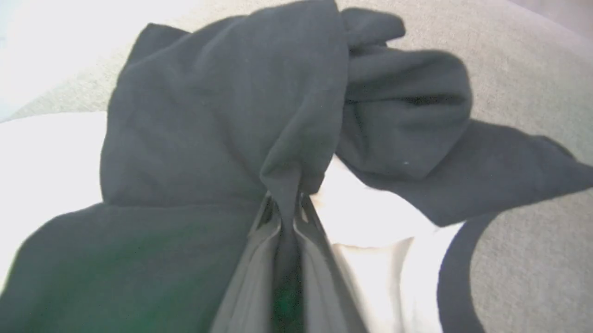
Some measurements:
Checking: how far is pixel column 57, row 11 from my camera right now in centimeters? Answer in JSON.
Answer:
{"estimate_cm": 22.2}
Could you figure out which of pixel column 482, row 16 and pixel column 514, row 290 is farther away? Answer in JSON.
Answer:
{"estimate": "pixel column 482, row 16"}
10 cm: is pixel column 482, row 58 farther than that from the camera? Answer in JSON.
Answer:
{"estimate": true}
